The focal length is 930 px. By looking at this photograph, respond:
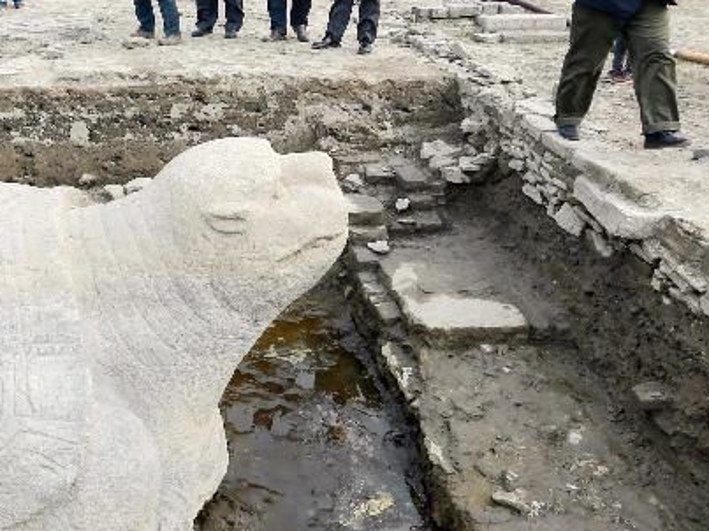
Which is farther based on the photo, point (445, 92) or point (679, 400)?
point (445, 92)

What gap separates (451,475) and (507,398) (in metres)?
0.67

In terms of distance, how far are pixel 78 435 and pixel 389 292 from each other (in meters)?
2.82

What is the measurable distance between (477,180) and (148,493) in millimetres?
3950

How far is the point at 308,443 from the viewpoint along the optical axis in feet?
14.2

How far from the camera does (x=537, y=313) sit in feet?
16.5

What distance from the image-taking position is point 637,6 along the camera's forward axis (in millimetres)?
4996

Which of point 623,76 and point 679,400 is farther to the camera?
point 623,76

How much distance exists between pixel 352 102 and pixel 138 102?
5.07 ft

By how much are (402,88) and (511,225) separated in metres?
1.59

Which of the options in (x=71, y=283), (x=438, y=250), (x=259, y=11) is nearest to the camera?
(x=71, y=283)

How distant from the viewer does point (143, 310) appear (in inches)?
118

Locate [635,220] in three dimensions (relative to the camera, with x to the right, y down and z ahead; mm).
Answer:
(1219, -193, 4447)

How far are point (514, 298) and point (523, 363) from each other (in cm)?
62

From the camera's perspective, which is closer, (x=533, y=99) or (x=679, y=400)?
(x=679, y=400)

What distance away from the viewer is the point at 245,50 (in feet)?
25.8

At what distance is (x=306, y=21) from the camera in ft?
28.1

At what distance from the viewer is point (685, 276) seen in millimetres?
4124

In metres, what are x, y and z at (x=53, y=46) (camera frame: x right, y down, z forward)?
(-2.58, -1.90, 7.82)

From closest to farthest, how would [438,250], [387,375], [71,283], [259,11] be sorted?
[71,283], [387,375], [438,250], [259,11]

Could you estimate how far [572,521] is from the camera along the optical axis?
3.65 m

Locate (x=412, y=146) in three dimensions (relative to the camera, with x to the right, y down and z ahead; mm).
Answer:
(388, -842, 6880)

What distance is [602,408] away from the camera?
14.3 feet
